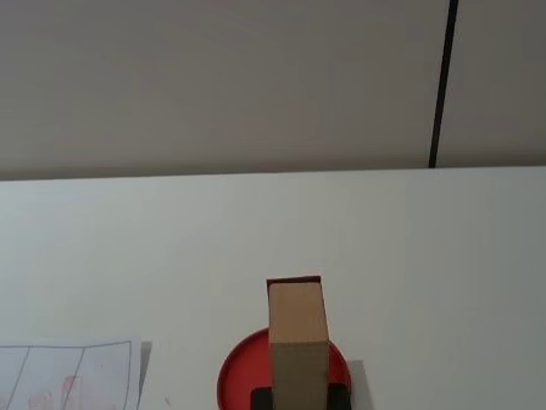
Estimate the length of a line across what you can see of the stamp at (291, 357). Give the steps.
Real size ≈ 1.9 cm
Edges: (270, 359), (329, 356)
Apparent size = sqrt((329 - 270)^2 + (359 - 356)^2) = 59 px
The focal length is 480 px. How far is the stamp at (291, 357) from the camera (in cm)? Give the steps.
Depth = focal length * real size / apparent size = 480 * 1.9 / 59 = 15.5 cm
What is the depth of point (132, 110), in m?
0.330
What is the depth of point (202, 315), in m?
0.289
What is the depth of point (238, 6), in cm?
27.4
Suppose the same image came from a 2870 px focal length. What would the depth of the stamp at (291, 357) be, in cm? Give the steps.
Depth = focal length * real size / apparent size = 2870 * 1.9 / 59 = 92.4 cm
